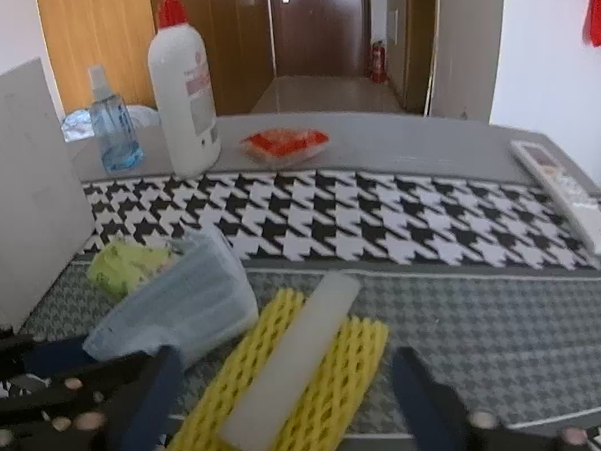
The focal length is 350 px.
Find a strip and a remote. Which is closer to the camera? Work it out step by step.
Strip: at (296, 361), depth ≈ 15.0 cm
Remote: at (567, 192), depth ≈ 23.7 cm
Depths: 15.0 < 23.7
Answer: strip
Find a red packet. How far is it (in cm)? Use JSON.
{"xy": [285, 141], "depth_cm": 31.0}
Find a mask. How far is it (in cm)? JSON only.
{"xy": [184, 310], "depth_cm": 15.7}
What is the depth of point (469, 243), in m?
0.227
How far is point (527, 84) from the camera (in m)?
0.893
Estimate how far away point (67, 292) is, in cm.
21.9
